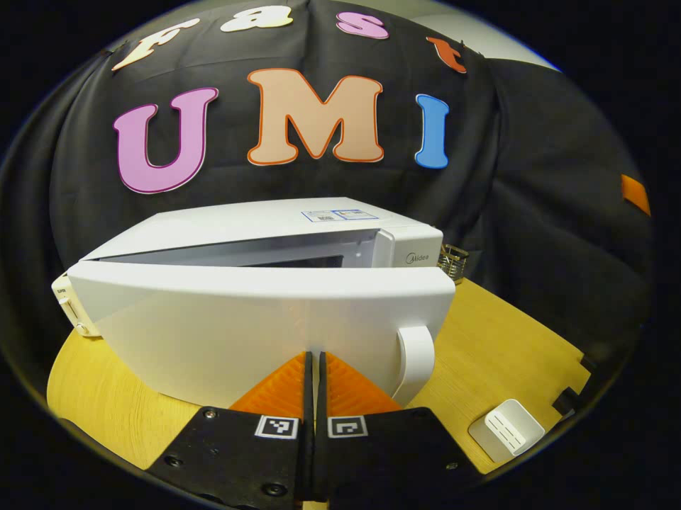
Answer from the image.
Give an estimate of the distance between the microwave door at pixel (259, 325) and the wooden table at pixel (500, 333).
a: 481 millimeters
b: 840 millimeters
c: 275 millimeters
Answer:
a
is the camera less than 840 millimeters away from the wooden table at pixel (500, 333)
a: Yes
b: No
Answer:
a
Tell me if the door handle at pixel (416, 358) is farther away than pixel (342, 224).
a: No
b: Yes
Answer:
a
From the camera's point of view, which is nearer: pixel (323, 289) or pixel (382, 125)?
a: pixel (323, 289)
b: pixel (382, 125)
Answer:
a
